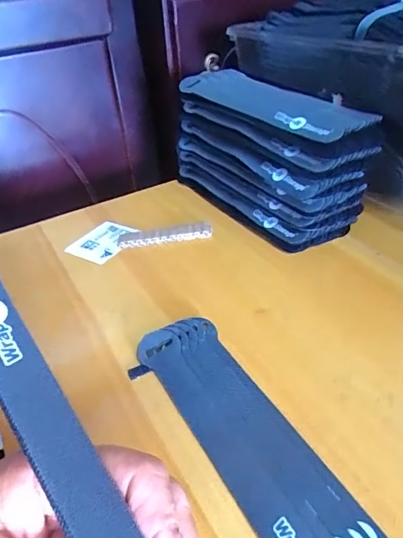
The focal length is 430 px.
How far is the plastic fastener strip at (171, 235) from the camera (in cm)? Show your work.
Endpoints: (118, 241), (212, 229)
Real span: about 8.8 cm
Span in pixels = sqrt((212 - 118)^2 + (241 - 229)^2) = 95 px
Distance = focal length * real span / span in pixels = 430 * 8.8 / 95 = 39.8 cm
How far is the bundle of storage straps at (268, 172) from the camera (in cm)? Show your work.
Endpoints: (179, 86), (380, 150)
Real span: about 20.3 cm
Span in pixels = sqrt((380 - 179)^2 + (150 - 86)^2) = 211 px
Distance = focal length * real span / span in pixels = 430 * 20.3 / 211 = 41.4 cm
